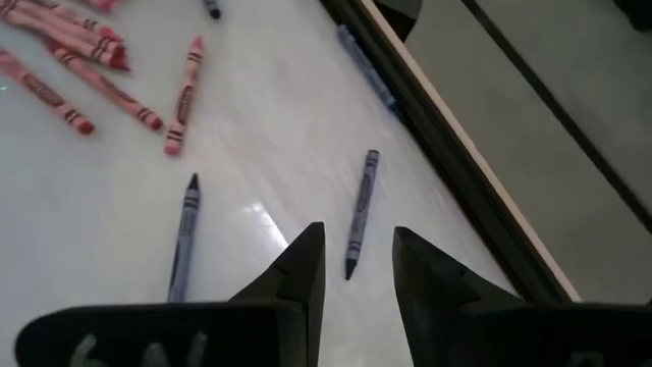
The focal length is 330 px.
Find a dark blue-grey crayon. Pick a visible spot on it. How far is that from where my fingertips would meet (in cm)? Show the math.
Where the fingertips would meet: pixel (358, 240), depth: about 10.9 cm
Dark blue-grey crayon: pixel (359, 208), depth: about 23.4 cm
Forward = object depth - fingertip depth = 23.4 - 10.9 = 12.5 cm
Right of the fingertips: about 1.3 cm
Down from the fingertips: about -0.1 cm
Total distance = sqrt(forward^2 + right^2 + down^2) = sqrt(12.5^2 + 1.3^2 + (-0.1)^2) = 12.6 cm
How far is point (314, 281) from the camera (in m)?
0.067
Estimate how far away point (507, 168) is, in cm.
123.7
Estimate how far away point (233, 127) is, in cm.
24.5
